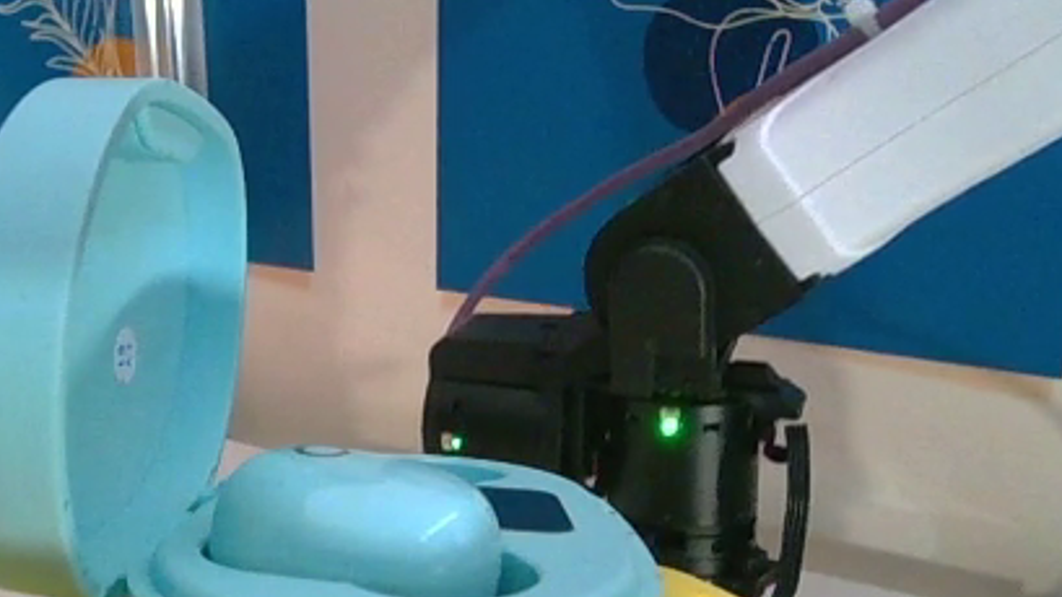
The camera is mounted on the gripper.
(1) If the round lid and the earbud @ (380, 523) were accidentally swapped, on which side of the round lid would the earbud @ (380, 523) then be, right or left?
Solution: Left
(2) If paper is unrolled rightward across the image from beyond both, which of the round lid or the earbud @ (380, 523) vanishes under it first?
Solution: The round lid
(3) If a horizontal line swept down the image from its top edge, which would it touch first, the earbud @ (380, 523) or the round lid?
Solution: The round lid
